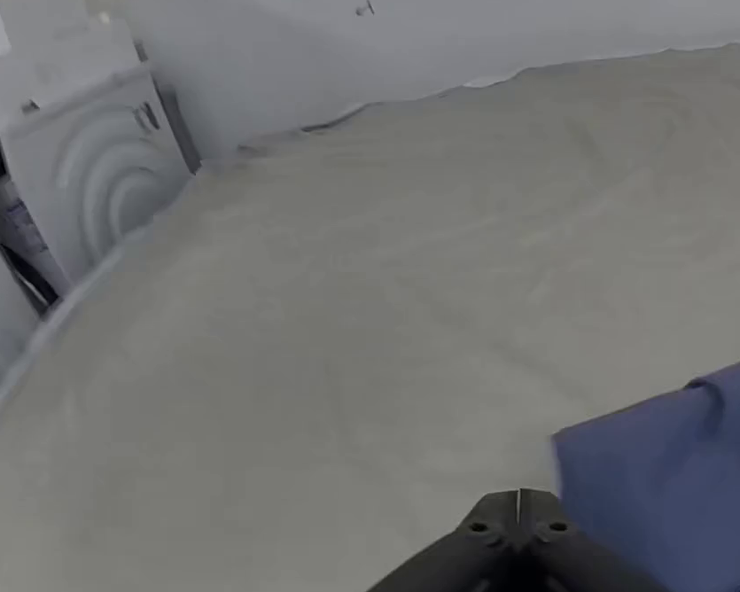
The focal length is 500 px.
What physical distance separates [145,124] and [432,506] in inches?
48.98

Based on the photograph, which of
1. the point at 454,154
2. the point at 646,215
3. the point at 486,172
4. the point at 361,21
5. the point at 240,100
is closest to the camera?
the point at 646,215

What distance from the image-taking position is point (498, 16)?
3.492ft

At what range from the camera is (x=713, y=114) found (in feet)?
1.692

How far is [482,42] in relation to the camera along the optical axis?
111.0 centimetres

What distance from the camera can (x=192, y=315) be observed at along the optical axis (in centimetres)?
56.0

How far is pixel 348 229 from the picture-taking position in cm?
58.5

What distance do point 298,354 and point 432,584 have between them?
35.4 centimetres

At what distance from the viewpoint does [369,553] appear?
25.3 centimetres

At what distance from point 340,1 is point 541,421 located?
3.928ft

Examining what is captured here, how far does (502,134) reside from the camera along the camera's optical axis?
2.247 feet

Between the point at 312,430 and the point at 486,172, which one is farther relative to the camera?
the point at 486,172

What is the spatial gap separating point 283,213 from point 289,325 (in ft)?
0.963

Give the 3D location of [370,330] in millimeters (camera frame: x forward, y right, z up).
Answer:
(411, 0, -28)

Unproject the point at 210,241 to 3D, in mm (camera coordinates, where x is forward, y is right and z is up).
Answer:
(734, -238, 77)

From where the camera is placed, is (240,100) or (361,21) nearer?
(361,21)

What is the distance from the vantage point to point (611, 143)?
1.770 feet

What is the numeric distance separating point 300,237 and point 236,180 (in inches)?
17.14

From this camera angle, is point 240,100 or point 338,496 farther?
point 240,100

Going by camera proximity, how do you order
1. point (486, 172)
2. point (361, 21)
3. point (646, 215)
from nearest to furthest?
1. point (646, 215)
2. point (486, 172)
3. point (361, 21)

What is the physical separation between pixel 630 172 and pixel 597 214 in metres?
0.094

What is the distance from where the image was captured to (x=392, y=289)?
450 millimetres

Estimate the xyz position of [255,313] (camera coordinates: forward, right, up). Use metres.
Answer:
(0.506, -0.116, -0.018)
